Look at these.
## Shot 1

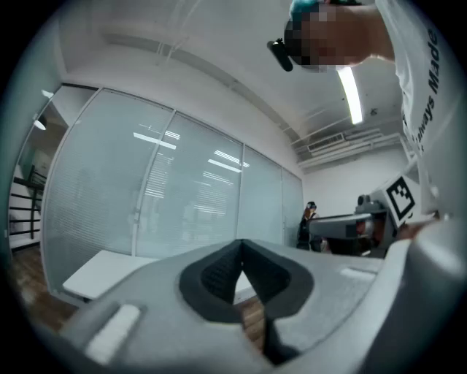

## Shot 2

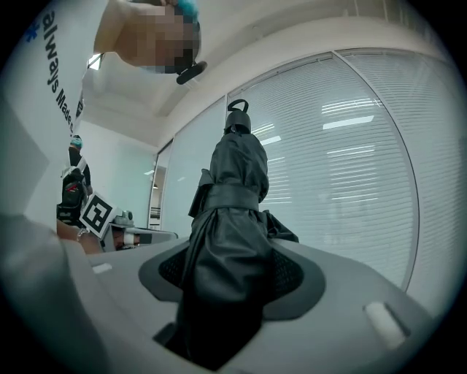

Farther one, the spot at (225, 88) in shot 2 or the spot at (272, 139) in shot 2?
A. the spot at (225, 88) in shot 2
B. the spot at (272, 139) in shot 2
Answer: A
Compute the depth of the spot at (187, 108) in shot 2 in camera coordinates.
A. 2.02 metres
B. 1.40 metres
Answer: A
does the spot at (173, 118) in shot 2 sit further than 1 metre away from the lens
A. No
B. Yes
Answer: B
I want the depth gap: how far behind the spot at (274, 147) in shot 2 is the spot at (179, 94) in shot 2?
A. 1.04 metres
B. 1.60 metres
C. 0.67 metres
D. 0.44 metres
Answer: B
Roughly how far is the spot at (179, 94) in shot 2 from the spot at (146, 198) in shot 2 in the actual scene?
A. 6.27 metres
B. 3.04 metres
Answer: B
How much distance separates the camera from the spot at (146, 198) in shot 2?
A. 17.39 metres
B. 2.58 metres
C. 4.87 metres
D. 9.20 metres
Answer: B
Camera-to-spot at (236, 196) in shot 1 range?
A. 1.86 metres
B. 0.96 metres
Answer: A
